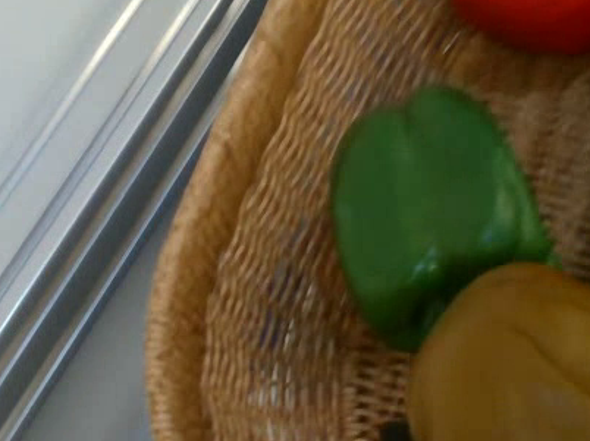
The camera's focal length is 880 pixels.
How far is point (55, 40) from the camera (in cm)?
42.9
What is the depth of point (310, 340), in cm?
31.9
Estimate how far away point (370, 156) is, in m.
0.292
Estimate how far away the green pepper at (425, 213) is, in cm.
28.2
